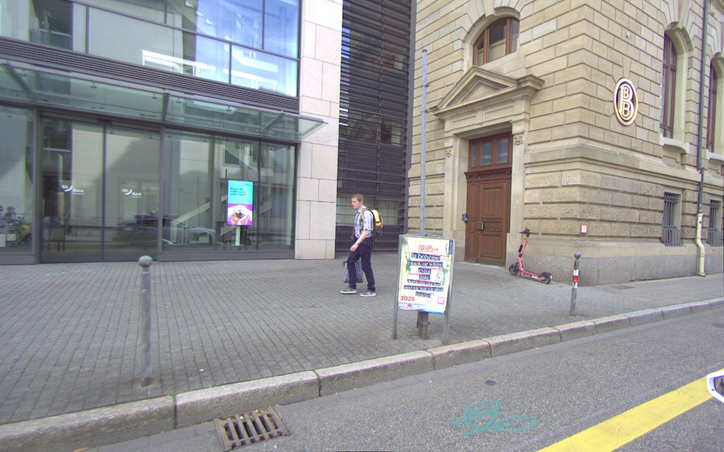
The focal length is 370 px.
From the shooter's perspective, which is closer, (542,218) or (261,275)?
(261,275)

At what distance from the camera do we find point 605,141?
32.4 ft

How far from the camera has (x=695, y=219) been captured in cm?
1254

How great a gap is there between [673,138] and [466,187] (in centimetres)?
642

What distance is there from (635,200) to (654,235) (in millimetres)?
2312

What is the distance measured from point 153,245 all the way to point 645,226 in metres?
13.6

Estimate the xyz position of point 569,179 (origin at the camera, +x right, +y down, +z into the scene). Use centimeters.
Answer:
(502, -117, 910)

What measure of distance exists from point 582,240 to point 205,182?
26.4 m

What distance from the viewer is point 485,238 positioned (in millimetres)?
11805

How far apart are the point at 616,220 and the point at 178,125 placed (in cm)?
1183

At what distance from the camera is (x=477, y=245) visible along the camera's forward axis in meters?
12.0

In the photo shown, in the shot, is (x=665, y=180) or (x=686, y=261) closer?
(x=665, y=180)

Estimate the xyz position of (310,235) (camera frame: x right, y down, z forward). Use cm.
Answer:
(-163, 21, 1122)

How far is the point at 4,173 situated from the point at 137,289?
74.1 feet

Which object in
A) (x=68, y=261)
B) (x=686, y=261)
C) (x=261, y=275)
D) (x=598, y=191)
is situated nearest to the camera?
(x=261, y=275)

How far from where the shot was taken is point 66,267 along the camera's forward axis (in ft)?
24.8

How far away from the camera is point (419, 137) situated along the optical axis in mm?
4669

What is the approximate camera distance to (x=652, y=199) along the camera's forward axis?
11.1 meters

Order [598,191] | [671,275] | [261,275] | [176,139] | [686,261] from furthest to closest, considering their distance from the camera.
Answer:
[176,139]
[686,261]
[671,275]
[598,191]
[261,275]

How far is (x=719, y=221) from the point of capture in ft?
45.7

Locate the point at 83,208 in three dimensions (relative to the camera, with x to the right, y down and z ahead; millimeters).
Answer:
(-17426, -1189, 22989)

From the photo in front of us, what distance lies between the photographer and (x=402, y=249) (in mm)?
4473

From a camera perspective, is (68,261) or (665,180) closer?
(68,261)
